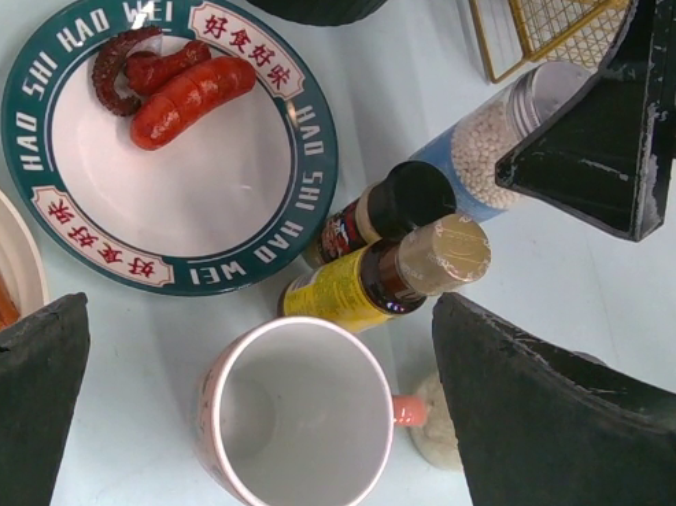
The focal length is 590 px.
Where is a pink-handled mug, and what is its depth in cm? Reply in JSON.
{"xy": [298, 418], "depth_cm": 30.8}
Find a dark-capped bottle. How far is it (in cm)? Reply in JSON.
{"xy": [388, 206], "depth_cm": 28.8}
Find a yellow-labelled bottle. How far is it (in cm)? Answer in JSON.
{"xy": [380, 281], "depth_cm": 26.2}
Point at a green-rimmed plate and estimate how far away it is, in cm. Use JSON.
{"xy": [228, 178], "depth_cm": 36.9}
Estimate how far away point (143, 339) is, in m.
0.33
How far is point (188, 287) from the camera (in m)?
0.32
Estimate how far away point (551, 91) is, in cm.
28.1
